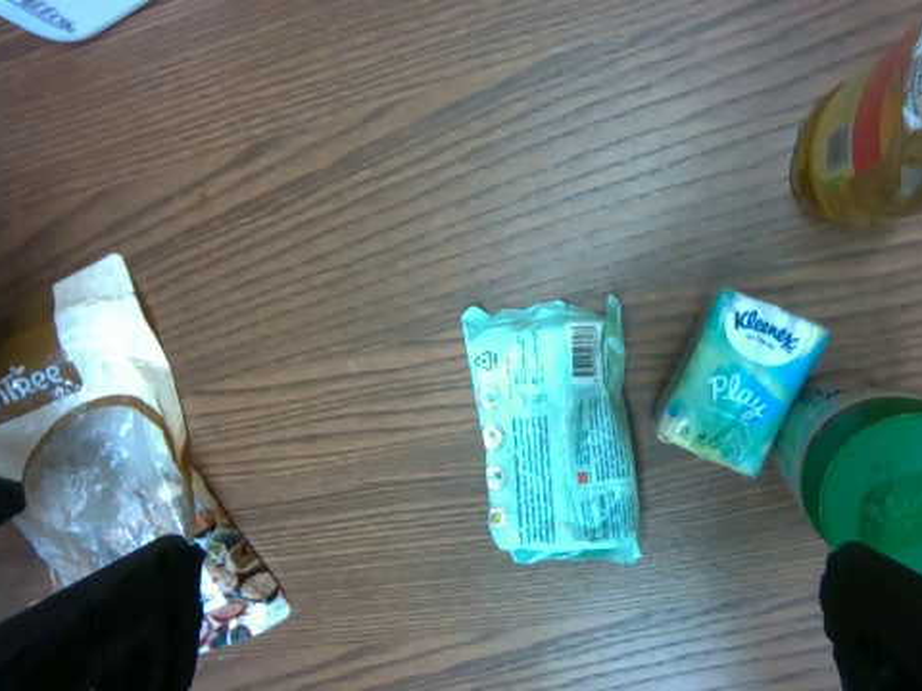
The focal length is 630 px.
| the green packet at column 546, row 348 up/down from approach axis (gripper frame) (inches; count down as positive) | 2 |
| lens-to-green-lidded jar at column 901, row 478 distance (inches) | 8 |
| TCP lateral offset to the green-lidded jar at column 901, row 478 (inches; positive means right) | 5 |
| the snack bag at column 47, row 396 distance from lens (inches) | 14 |
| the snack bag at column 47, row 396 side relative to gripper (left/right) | left |
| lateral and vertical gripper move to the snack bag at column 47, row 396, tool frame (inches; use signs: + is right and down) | [-11, 4] |
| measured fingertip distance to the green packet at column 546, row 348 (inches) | 8 |
